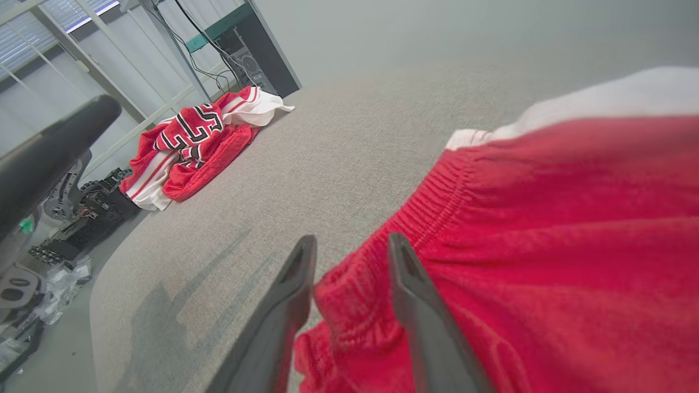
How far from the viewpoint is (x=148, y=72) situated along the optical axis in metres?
2.16

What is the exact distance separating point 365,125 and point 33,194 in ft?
0.73

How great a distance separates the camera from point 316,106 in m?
0.39

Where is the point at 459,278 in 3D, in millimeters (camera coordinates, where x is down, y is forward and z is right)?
(35, 122, 48)

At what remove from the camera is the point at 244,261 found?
0.20 m

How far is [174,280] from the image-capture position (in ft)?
0.78

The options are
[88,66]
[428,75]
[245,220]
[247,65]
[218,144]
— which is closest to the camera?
[245,220]

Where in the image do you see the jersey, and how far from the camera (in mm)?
(192, 137), 384 mm

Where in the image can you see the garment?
(556, 218)

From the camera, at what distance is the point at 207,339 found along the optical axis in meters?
0.17

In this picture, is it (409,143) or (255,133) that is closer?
(409,143)

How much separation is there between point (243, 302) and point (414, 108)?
203 mm

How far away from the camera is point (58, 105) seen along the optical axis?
1.81 meters

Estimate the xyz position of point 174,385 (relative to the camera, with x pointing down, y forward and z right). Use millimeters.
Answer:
(114, 161, -106)

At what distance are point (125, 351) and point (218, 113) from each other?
29.3 cm

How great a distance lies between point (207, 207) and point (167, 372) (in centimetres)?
17.3

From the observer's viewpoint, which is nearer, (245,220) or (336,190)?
(336,190)

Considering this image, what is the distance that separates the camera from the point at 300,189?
0.778 feet

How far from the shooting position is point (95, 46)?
190.8cm
